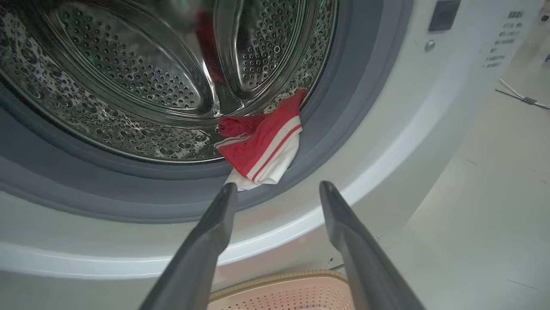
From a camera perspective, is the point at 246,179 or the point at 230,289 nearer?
the point at 246,179

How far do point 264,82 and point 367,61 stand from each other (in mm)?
358

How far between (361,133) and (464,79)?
0.304 ft

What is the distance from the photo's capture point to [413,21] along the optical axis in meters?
0.139

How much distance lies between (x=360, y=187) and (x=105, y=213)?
253mm

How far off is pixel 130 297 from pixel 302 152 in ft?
0.936

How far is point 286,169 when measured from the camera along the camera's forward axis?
19.9cm

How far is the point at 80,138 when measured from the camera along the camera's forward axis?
0.197 metres

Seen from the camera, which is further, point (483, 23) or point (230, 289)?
point (230, 289)

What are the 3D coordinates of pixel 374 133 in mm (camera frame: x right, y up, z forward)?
(95, 31, 202)

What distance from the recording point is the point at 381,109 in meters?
0.184

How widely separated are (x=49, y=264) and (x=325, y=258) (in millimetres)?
373

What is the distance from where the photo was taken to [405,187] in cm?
26.5

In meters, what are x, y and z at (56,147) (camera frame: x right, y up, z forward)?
(-0.187, 0.016, 0.169)

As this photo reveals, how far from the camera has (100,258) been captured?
0.204m

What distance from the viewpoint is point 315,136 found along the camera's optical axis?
192 millimetres

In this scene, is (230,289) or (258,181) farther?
(230,289)

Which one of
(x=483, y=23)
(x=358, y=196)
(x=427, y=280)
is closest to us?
(x=483, y=23)

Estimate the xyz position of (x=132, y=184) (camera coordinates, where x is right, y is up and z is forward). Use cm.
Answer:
(-13.2, -1.8, 19.1)

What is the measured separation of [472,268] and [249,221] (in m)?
0.651

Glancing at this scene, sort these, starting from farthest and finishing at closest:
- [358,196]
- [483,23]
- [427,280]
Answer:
[427,280]
[358,196]
[483,23]

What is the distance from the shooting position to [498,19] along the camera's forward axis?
0.458ft

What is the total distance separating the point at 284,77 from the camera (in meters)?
0.471
